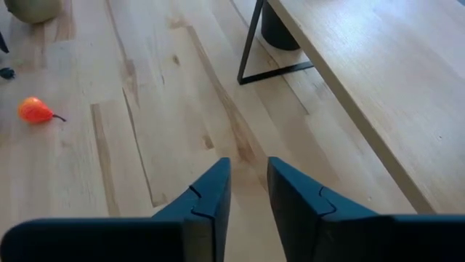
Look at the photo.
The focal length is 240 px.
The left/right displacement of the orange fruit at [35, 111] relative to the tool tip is 9.3 in to the left.
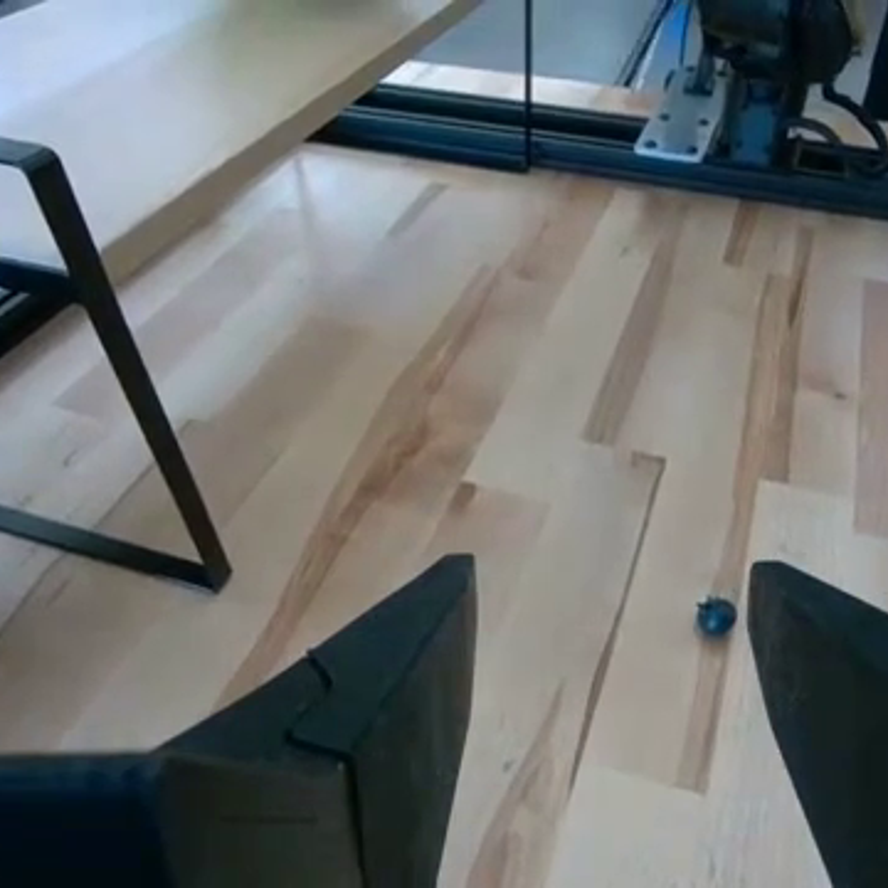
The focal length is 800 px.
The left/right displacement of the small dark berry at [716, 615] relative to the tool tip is 2.3 in to the right.
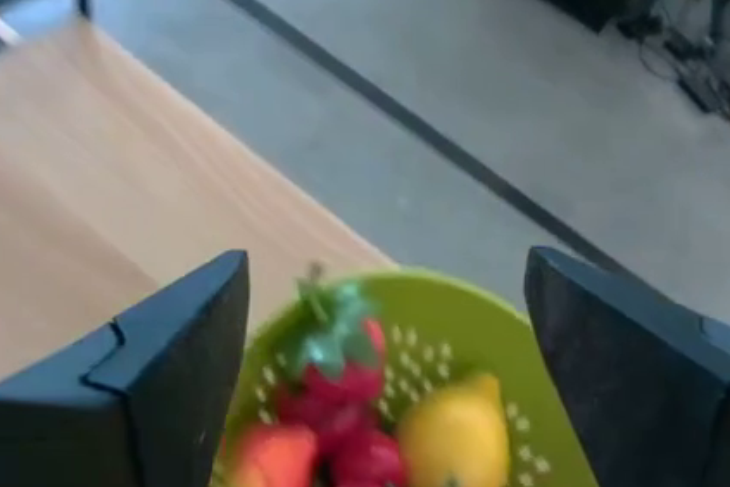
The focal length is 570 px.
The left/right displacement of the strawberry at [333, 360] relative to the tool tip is 0.6 in to the left.
